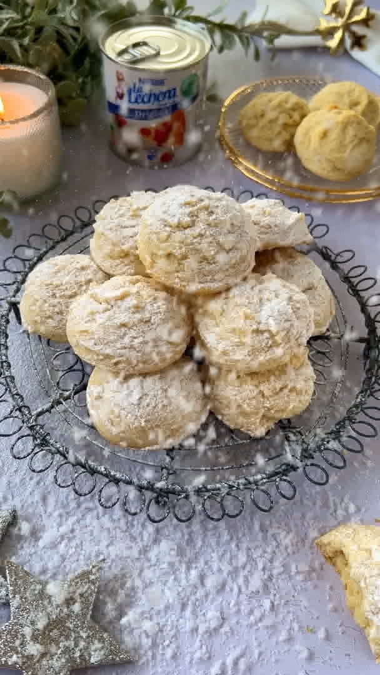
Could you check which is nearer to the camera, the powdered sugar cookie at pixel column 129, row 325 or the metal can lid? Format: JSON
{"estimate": "powdered sugar cookie"}
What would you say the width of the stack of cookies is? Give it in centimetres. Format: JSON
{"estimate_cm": 16.2}
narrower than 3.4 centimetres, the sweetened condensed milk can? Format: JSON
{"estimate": false}
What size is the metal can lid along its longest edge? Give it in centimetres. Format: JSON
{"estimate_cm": 7.4}
